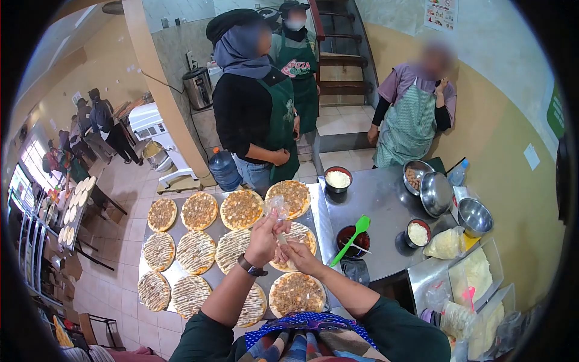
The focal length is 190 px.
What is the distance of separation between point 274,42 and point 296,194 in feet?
3.42

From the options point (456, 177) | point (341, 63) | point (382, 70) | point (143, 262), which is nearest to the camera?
point (143, 262)

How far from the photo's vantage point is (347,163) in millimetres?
1593

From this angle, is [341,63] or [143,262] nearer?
[143,262]

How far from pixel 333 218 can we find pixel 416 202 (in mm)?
537

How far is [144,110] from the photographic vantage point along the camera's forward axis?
1.18 m

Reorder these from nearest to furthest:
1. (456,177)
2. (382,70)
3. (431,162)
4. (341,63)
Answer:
(456,177) → (431,162) → (382,70) → (341,63)

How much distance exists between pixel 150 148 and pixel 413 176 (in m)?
2.47

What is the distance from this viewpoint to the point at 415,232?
26.30 inches

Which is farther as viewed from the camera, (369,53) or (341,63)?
(341,63)

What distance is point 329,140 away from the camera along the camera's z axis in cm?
164.4

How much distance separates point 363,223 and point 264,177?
0.56 metres

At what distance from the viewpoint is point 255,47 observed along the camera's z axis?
573 millimetres

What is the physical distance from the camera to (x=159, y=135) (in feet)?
4.52

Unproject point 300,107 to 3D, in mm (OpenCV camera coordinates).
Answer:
(93, -572, 1402)

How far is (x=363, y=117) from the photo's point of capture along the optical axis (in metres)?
1.74

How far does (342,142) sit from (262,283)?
4.672 ft

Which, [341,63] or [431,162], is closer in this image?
[431,162]

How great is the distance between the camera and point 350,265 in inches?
25.92

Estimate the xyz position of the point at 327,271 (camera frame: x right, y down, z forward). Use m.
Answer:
(0.093, 0.228, 0.409)

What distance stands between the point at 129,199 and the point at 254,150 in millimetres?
2362

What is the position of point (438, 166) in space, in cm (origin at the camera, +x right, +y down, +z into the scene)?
(100.1, -7.9, 94.0)

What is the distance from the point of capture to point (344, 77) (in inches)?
76.60
